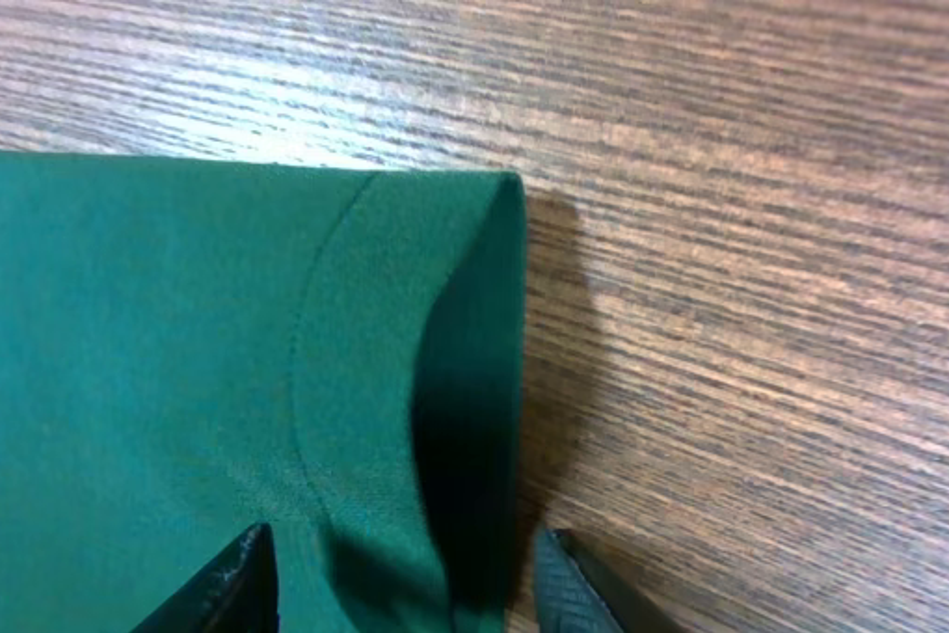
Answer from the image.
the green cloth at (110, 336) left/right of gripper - left
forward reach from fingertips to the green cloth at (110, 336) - 1.8 inches
